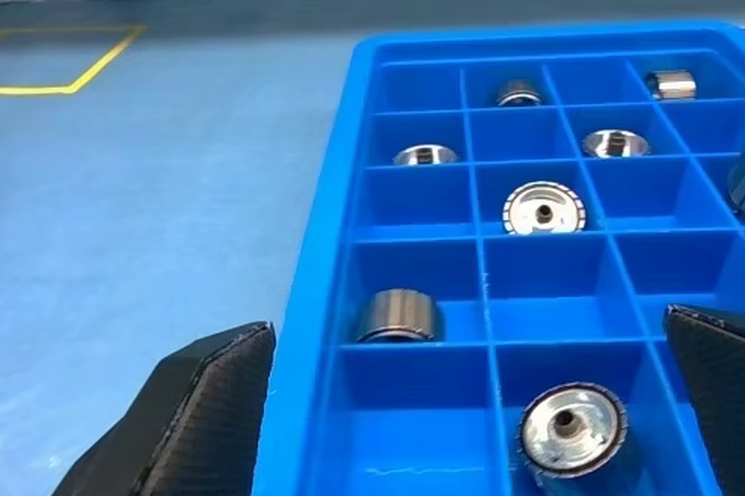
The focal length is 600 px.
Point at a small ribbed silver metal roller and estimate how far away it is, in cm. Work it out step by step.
Position in the image: (400, 315)
Edges: (362, 315), (439, 315)
Span in the image = 439 - 362 = 77 px
Physical span ≈ 2.9 cm
Depth = focal length * physical span / span in the image = 600 * 2.9 / 77 = 22.6 cm
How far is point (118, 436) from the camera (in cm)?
6.5
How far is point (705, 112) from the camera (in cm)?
29.4
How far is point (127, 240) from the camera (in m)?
0.346
